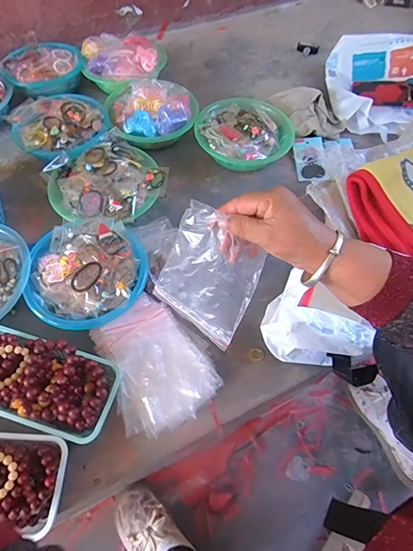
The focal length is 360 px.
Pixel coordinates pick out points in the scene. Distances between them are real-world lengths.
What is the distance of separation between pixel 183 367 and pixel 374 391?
0.43 meters

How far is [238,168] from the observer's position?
87.0 cm

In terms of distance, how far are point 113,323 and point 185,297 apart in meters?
0.23

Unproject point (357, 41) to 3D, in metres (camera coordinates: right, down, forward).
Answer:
(0.437, -0.677, 1.038)

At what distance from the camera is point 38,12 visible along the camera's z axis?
39.19 inches

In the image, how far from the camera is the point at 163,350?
62.4cm

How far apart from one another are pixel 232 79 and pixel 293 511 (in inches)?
44.18

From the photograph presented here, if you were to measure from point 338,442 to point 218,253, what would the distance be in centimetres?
61.7

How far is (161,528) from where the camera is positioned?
0.65m

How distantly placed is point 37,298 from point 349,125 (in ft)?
2.94

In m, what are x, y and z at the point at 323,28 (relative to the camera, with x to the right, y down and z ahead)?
(0.422, -0.895, 1.290)

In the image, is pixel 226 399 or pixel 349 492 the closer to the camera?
pixel 226 399

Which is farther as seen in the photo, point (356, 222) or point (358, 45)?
point (358, 45)

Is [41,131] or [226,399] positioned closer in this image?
[226,399]

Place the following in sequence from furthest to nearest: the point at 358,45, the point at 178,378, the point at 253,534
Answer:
the point at 358,45 → the point at 253,534 → the point at 178,378

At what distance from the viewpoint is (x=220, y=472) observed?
74.7 cm

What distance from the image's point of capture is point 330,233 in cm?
35.4

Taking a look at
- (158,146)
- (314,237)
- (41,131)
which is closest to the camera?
(314,237)

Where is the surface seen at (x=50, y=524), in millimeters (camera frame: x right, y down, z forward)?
(-216, 343, 504)

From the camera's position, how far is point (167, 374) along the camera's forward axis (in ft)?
1.99

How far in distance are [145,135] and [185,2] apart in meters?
0.66

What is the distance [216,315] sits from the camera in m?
0.43

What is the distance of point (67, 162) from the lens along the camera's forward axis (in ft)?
2.56
